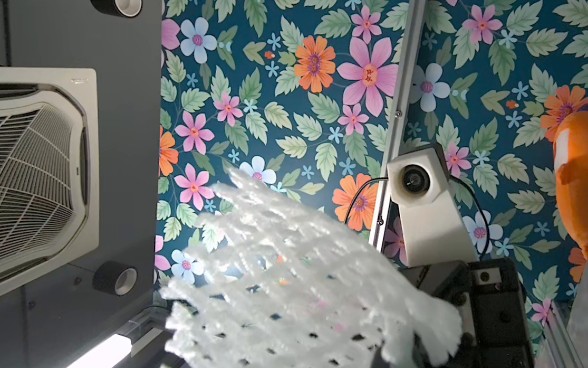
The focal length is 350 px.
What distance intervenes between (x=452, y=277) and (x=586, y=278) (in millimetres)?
518

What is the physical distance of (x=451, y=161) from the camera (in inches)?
26.21

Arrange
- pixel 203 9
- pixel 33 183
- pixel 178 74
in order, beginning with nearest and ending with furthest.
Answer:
pixel 203 9 < pixel 178 74 < pixel 33 183

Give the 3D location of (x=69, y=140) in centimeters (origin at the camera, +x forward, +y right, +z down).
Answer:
(182.8, -92.0, -18.5)

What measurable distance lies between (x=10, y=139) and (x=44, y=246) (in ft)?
1.689

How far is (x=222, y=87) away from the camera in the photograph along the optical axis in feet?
2.723

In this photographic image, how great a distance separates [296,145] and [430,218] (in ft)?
1.877

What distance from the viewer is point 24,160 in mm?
1699

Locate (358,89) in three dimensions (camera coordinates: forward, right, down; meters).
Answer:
(0.702, 0.136, -0.180)

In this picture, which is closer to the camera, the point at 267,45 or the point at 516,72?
the point at 516,72

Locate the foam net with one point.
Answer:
(269, 346)

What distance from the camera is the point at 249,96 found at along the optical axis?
809 millimetres

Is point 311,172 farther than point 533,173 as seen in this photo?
Yes

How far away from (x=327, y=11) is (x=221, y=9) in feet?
0.759

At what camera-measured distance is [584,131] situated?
47.7cm

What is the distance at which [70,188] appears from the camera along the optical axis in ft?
6.300

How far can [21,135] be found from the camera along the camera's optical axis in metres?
1.662

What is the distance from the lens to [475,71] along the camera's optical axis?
604 mm
